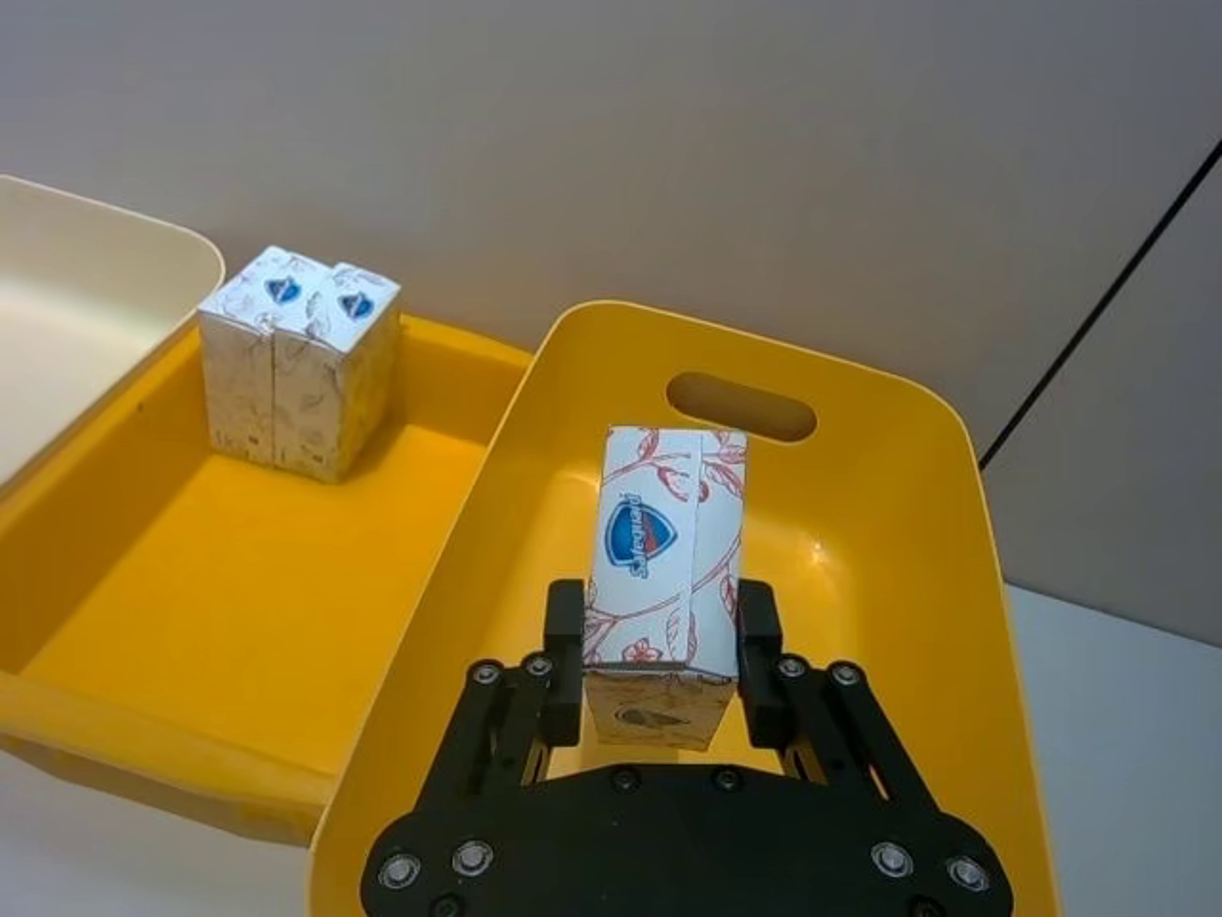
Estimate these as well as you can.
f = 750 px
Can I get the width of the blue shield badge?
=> approx. 0.013m
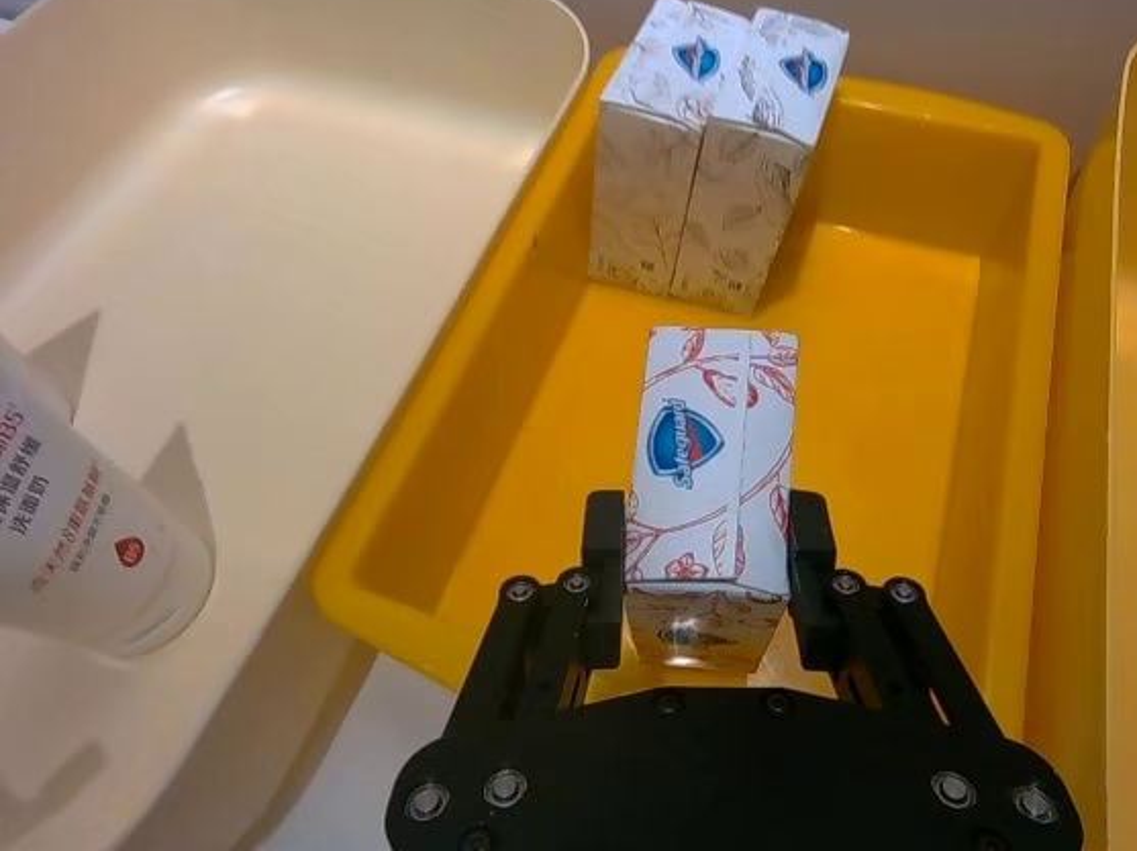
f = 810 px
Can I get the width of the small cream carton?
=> approx. 0.032m
